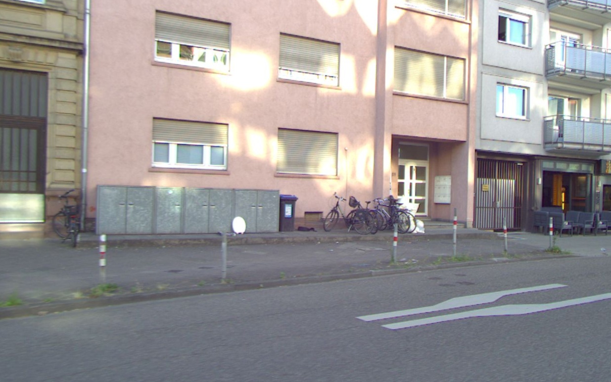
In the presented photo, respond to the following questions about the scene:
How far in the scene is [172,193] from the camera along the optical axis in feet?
42.8

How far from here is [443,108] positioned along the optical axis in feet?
57.7

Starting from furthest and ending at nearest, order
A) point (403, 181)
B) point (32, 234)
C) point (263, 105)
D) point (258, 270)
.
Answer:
point (403, 181), point (263, 105), point (32, 234), point (258, 270)

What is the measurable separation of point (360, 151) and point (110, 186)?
804cm

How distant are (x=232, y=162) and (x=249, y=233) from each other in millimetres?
2657

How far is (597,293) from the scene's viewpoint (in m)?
7.81

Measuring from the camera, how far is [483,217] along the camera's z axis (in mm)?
19750

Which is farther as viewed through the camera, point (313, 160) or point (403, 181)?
point (403, 181)

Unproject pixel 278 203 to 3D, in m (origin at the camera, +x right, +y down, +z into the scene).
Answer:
(-0.80, 0.37, 14.75)

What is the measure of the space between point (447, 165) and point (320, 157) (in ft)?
19.3

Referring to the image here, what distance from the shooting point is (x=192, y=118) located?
1431 cm

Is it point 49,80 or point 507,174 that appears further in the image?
point 507,174

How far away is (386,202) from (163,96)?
7.42 m

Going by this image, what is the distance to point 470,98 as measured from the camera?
1794cm

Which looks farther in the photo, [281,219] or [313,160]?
[313,160]

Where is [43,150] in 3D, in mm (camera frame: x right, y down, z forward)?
(-6621, -993, 12562)

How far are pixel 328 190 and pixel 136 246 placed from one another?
6750 mm

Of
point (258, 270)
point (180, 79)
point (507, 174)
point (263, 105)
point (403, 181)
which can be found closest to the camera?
point (258, 270)

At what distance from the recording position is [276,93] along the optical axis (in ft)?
50.1

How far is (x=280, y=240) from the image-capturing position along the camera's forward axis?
1325 centimetres

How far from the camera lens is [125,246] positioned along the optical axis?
1147 centimetres

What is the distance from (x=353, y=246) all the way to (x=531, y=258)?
14.8ft

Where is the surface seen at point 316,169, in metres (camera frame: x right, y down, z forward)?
(0.39, -0.67, 16.00)
